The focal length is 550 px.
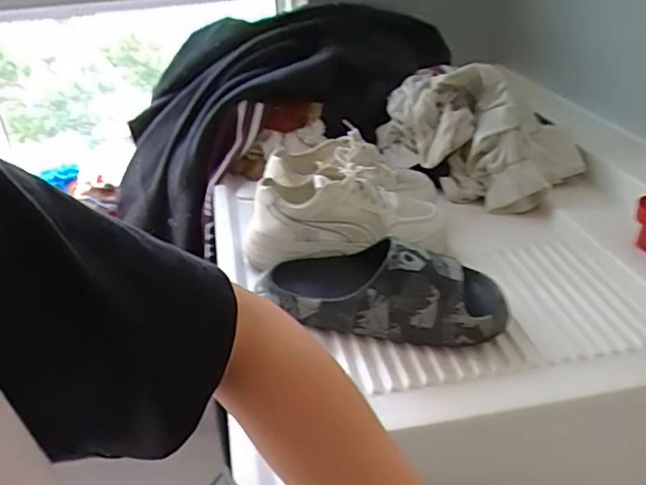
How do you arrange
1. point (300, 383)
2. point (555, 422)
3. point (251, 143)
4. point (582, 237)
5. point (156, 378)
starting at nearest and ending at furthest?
point (156, 378) < point (300, 383) < point (555, 422) < point (582, 237) < point (251, 143)

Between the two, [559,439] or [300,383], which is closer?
[300,383]

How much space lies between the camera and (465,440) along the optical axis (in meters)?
0.49

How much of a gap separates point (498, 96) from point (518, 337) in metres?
0.43

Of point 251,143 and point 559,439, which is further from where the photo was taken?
point 251,143

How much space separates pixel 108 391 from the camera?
246mm

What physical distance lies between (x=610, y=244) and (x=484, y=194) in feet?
0.64

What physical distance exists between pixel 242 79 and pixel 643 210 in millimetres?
606

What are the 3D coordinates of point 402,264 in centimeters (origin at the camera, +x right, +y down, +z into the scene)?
(7.7, 2.1, 53.6)

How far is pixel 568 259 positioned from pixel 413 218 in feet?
0.67

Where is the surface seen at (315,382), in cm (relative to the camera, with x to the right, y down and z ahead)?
(-0.4, 7.1, 28.2)

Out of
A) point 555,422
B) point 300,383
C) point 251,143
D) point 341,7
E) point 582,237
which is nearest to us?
point 300,383

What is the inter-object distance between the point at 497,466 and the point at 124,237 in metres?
0.42

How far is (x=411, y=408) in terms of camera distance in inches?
19.28

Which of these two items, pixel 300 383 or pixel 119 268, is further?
pixel 300 383

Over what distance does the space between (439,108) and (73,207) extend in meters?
0.67

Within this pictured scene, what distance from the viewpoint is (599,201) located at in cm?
74.2

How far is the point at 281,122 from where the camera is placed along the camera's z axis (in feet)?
2.85

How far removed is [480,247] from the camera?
70.1cm

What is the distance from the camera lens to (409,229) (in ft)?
2.13

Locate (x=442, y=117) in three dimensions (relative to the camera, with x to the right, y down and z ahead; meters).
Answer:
(0.170, -0.178, 0.792)

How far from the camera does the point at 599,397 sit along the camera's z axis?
504 mm

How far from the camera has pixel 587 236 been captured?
2.283 feet
